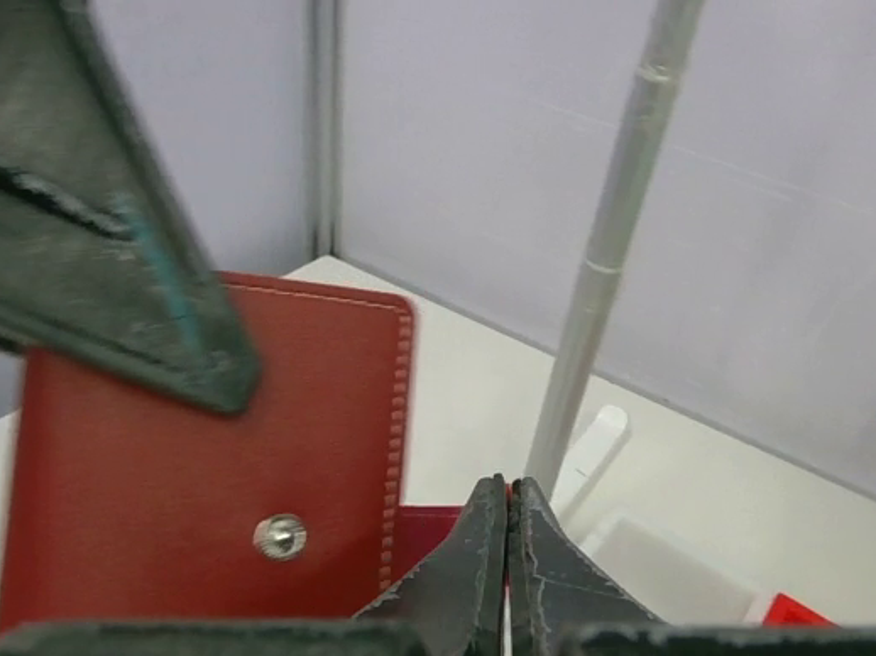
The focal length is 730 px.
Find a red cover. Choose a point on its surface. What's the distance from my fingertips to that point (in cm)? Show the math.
Where the fingertips would meet: at (507, 491), depth ~ 15.0 cm
Red cover: at (147, 477), depth ~ 13.2 cm
Ahead = object depth - fingertip depth = 13.2 - 15.0 = -1.8 cm
Right of the fingertips ~ -6.5 cm
Down from the fingertips ~ -0.4 cm
Straight-line distance = sqrt(ahead**2 + right**2 + down**2) = sqrt((-1.8)**2 + (-6.5)**2 + (-0.4)**2) = 6.8 cm
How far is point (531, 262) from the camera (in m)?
0.765
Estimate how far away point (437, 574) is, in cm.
9.4
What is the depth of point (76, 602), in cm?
12.9
